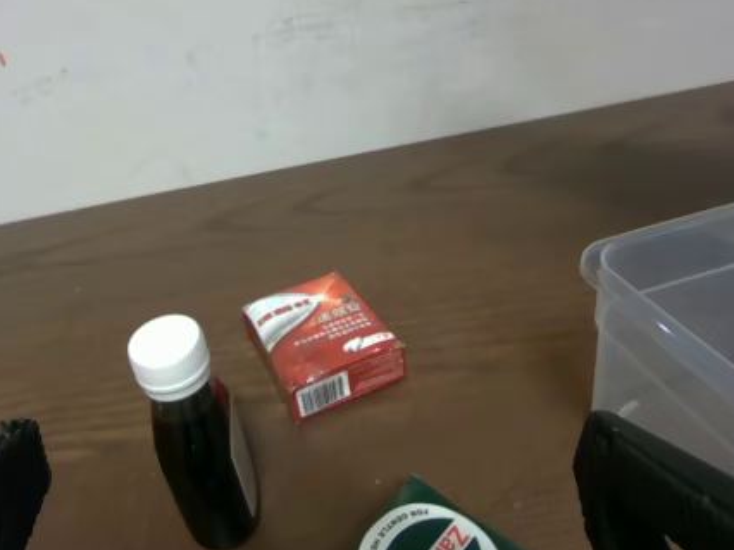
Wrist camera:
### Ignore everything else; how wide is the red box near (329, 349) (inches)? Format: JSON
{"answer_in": 2.7}

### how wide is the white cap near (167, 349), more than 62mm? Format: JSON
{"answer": false}

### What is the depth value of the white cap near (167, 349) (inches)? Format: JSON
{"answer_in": 8.7}

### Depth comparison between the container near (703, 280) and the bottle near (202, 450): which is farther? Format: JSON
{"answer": "container"}

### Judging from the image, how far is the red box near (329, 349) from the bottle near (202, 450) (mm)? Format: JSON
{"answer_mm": 106}

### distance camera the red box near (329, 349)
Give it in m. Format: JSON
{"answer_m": 0.316}

